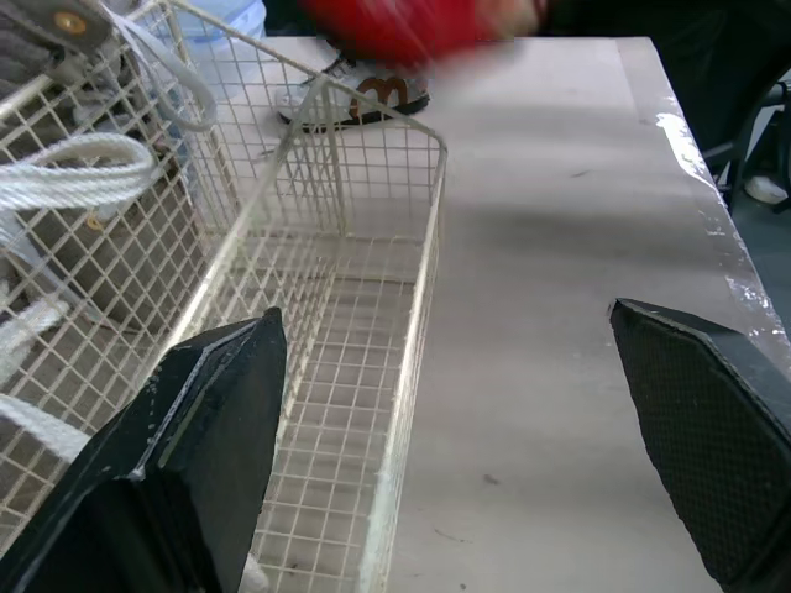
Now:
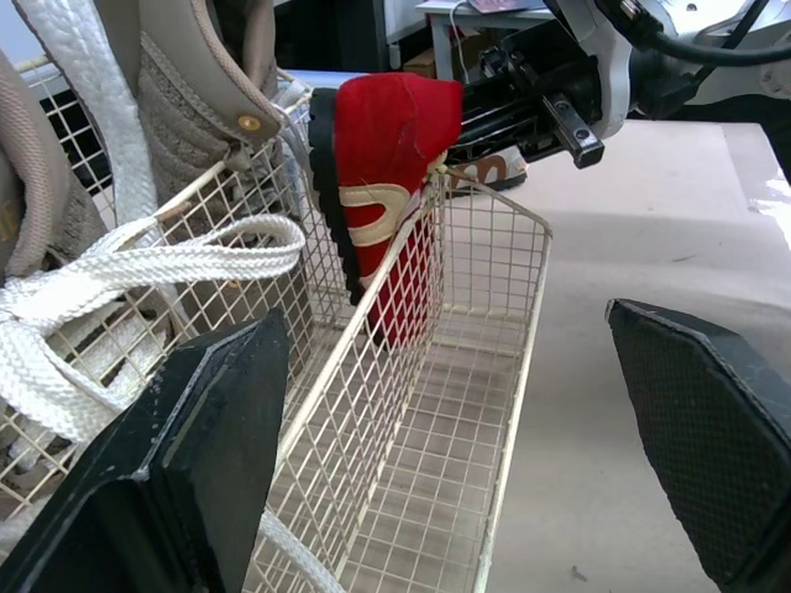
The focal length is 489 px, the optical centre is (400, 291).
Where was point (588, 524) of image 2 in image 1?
[495, 434]
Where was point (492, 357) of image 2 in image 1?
[398, 286]
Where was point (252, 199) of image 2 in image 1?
[103, 125]
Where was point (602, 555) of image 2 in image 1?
[508, 461]
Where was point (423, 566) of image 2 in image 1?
[338, 495]
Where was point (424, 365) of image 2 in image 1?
[330, 297]
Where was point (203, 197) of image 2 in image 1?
[25, 118]
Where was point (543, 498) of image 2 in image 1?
[452, 415]
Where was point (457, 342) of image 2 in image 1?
[363, 272]
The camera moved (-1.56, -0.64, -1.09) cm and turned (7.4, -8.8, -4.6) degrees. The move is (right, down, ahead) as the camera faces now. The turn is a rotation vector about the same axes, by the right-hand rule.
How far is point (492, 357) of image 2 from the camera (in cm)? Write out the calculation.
In image 1: (398, 286)
Lens distortion: small
Without the rotation = (398, 286) rotated by (-7.4, 8.8, 4.6) degrees = (472, 353)
Parallax in x = 472 - 492 = -20 px
Pixels from centre = 472 - 400 = 72 px
Depth = (focal length × move right - pixels from centre × move ahead) / parallax = (489 × (-1.56) - 72 × (-1.09)) / (-20) = (-762.84 - (-78.48)) / (-20) = -684.36 / (-20) = 34.2 cm
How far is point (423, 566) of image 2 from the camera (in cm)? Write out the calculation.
In image 1: (338, 495)
Lens distortion: small
Without the rotation = (338, 495) rotated by (-7.4, 8.8, 4.6) degrees = (392, 568)
Parallax in x = 392 - 423 = -31 px
Pixels from centre = 392 - 400 = -8 px
Depth = (focal length × move right - pixels from centre × move ahead) / parallax = (489 × (-1.56) - (-8) × (-1.09)) / (-31) = (-762.84 - 8.72) / (-31) = -771.56 / (-31) = 24.9 cm
